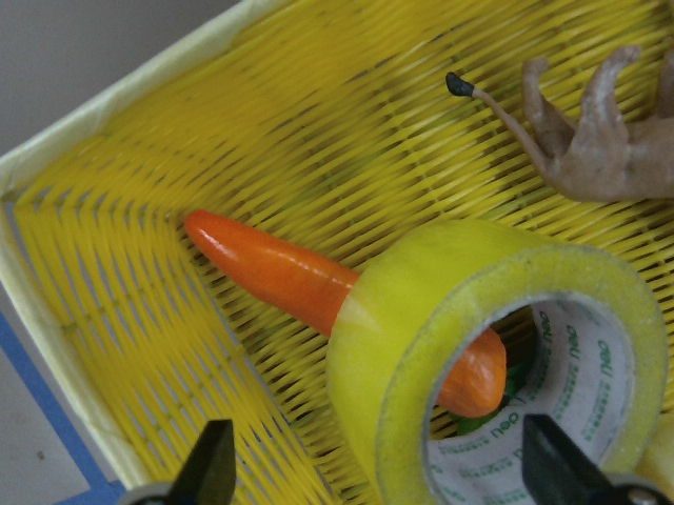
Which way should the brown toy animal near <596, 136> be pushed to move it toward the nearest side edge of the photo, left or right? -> right
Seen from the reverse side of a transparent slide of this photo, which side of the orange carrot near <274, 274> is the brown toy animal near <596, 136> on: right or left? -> left
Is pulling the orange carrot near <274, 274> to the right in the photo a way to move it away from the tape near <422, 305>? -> no
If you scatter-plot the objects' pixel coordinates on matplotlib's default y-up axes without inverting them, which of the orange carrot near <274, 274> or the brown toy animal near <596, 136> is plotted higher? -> the orange carrot
